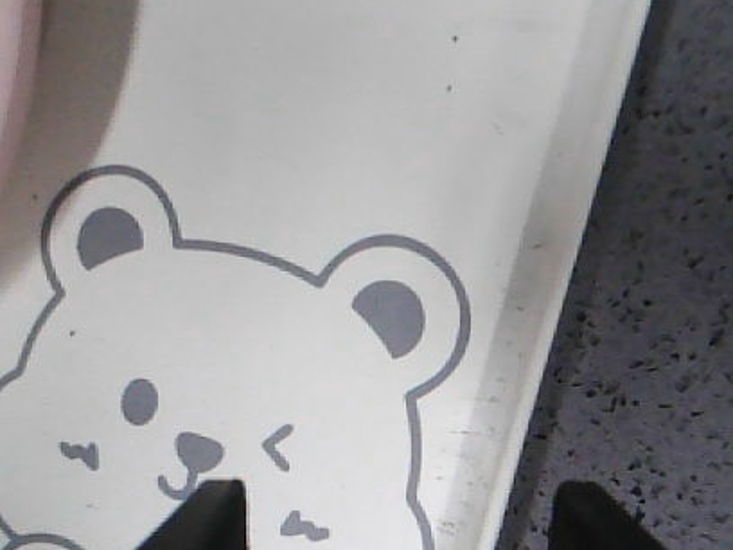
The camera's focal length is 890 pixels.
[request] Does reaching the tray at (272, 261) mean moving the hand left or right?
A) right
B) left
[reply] B)
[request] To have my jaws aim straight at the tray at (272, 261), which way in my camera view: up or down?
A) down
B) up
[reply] B)
